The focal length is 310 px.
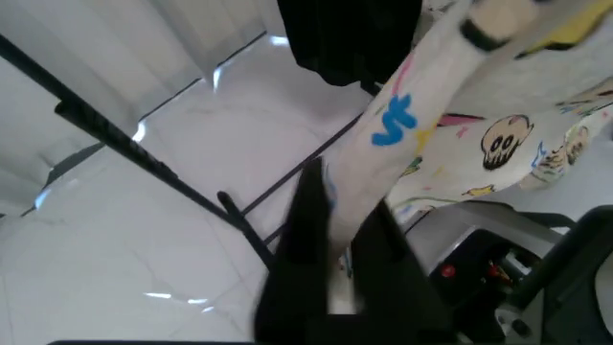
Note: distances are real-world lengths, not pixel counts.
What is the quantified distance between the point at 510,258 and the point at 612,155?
57.4 cm

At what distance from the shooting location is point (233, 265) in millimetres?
1088

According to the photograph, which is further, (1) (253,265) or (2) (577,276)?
(1) (253,265)

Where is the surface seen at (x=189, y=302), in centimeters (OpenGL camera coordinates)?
(-40.0, -43.6, -106.0)

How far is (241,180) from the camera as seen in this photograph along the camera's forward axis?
1.226 metres

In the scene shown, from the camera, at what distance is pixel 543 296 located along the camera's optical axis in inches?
10.52

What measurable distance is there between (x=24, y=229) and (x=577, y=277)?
1770 millimetres

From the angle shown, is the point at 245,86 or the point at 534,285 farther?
the point at 245,86

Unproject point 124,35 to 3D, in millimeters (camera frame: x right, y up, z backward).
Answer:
(-693, 535, -1174)

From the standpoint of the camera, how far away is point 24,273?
3.965ft

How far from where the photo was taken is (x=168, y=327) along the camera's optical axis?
1.034 m

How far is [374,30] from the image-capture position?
2.268 ft

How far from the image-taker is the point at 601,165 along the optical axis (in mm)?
966

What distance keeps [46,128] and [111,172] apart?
28.9 cm

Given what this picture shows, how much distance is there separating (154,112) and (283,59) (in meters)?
0.655

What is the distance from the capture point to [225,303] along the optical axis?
1.037 m

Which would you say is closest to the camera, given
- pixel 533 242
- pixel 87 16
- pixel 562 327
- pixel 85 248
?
pixel 562 327

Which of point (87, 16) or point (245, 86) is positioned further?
point (245, 86)

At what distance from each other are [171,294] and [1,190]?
837 millimetres

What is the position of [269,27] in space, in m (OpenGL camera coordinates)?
(-0.175, 0.716, -1.496)

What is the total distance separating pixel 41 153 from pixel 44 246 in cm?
39.2

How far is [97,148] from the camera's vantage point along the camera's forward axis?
55.37 inches

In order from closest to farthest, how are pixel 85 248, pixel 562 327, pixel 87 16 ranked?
1. pixel 562 327
2. pixel 87 16
3. pixel 85 248
